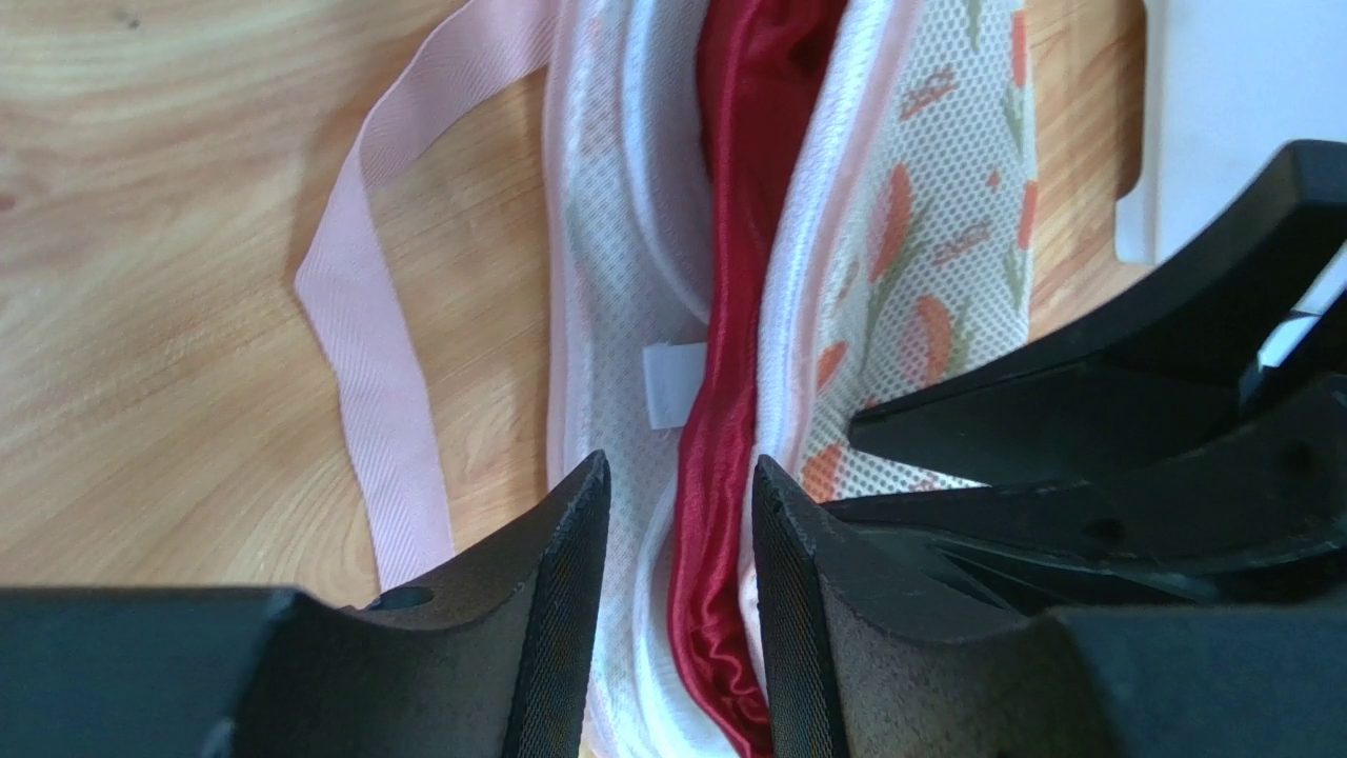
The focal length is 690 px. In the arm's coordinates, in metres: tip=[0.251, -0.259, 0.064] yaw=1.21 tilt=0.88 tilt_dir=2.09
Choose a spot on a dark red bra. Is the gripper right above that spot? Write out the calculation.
Dark red bra: pixel (727, 395)
Where the gripper would land: (586, 427)
Offset right in the image: about 0.025 m
Offset up in the image: about 0.012 m
Image right, in the arm's axes = (cos(yaw), sin(yaw)) = (cos(1.21), sin(1.21)) = (0.353, 0.936)
Image up, in the arm's axes = (-sin(yaw), cos(yaw)) = (-0.936, 0.353)
Move = offset right * image right + offset up * image up = 0.025 * (0.353, 0.936) + 0.012 * (-0.936, 0.353) = (-0.002, 0.028) m
New position = tip + move = (0.251, -0.259) + (-0.002, 0.028) = (0.249, -0.231) m
Distance to move = sqrt((-0.002)^2 + 0.028^2) = 0.028 m
Lined up (within 0.02 m)? 0.028 >= 0.02, so no
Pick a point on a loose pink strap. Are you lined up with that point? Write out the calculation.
Loose pink strap: pixel (372, 363)
Where the gripper would land: (586, 427)
Offset right in the image: about -0.047 m
Offset up in the image: about 0.021 m
Image right, in the arm's axes = (cos(yaw), sin(yaw)) = (cos(1.21), sin(1.21)) = (0.353, 0.936)
Image up, in the arm's axes = (-sin(yaw), cos(yaw)) = (-0.936, 0.353)
Move = offset right * image right + offset up * image up = -0.047 * (0.353, 0.936) + 0.021 * (-0.936, 0.353) = (-0.036, -0.037) m
New position = tip + move = (0.251, -0.259) + (-0.036, -0.037) = (0.215, -0.296) m
Distance to move = sqrt((-0.036)^2 + (-0.037)^2) = 0.052 m
Lined up (within 0.02 m)? 0.052 >= 0.02, so no
